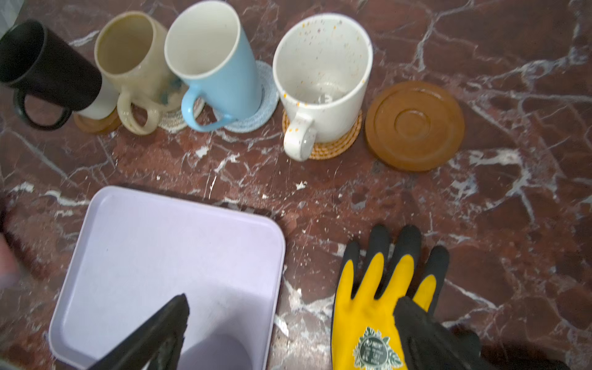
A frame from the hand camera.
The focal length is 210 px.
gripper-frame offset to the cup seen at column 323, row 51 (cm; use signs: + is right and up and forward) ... (4, 11, 21)
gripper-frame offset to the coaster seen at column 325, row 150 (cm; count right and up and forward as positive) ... (5, 0, 20)
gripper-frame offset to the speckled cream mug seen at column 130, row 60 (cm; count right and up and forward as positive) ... (-21, 10, 27)
